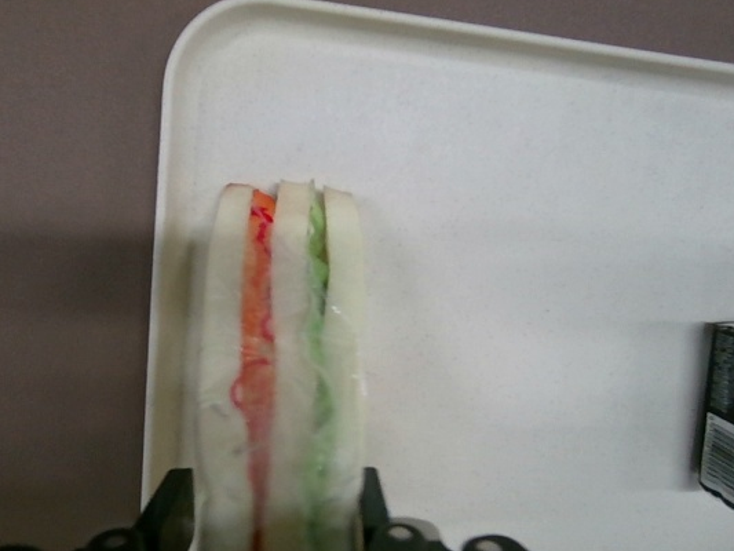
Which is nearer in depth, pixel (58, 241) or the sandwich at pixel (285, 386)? sandwich at pixel (285, 386)
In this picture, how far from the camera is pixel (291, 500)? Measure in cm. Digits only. 13.2
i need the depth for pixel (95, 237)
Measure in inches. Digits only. 7.7
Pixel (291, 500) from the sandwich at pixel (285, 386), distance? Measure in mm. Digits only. 28
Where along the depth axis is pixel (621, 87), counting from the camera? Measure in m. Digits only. 0.209
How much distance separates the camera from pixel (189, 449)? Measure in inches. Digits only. 8.1
